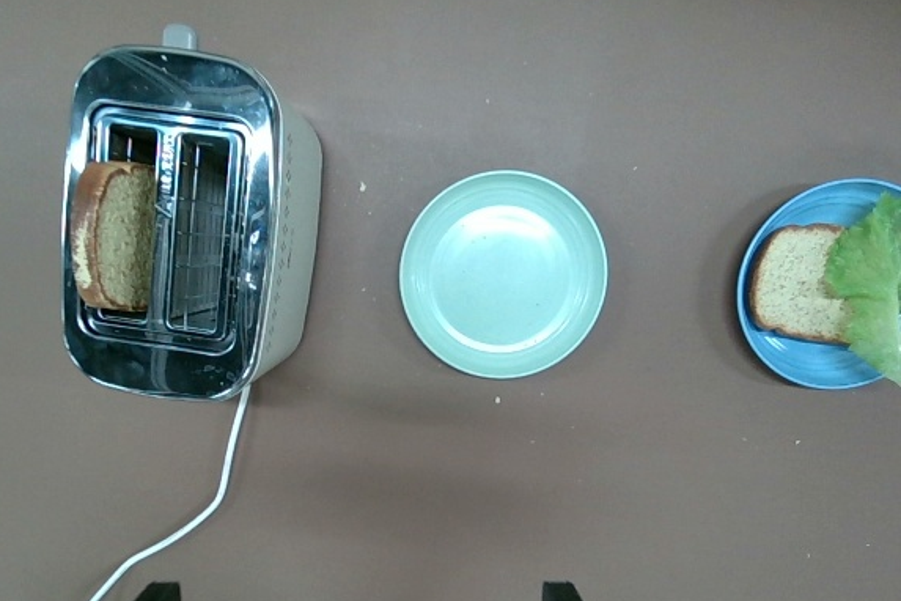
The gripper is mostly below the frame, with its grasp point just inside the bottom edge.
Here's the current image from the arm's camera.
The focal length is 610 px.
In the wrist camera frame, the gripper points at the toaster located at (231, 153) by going up.
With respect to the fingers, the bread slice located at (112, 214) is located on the left.
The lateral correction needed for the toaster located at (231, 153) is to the left.
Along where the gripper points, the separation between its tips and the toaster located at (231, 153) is 10.8 inches.
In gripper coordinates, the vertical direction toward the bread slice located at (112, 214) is up.
